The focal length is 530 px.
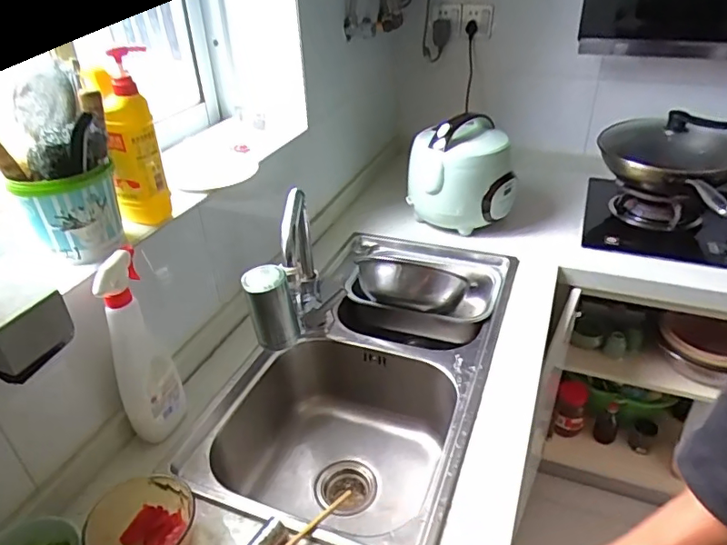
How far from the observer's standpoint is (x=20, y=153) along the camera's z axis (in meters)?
0.698

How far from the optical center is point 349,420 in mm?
1034

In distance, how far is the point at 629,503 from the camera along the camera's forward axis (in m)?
1.496

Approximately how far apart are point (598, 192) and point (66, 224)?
1306 millimetres

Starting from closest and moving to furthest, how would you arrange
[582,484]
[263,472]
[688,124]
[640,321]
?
[263,472] → [688,124] → [640,321] → [582,484]

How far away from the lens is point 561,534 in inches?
58.93

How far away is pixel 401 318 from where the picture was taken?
1.076 m

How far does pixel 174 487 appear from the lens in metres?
0.710

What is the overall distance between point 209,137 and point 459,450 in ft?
2.631

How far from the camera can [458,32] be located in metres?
1.548

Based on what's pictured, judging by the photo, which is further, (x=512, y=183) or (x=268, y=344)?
(x=512, y=183)

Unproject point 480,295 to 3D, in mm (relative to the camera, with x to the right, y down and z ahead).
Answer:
(259, 51, 1177)

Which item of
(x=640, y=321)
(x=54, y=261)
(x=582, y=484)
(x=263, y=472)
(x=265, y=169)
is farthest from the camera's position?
(x=582, y=484)

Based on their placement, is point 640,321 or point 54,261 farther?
point 640,321

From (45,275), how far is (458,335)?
722 mm

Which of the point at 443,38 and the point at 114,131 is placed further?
the point at 443,38

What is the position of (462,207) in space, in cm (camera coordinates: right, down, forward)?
(23.2, -15.3, 124.8)

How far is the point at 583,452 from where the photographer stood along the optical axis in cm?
153.6

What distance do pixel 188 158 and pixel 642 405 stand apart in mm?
1360

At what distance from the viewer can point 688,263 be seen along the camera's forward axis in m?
1.142

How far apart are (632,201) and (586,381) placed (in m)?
0.514

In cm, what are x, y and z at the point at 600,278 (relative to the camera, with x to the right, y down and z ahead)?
(49.7, 1.2, 111.3)

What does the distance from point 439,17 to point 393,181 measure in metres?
0.513
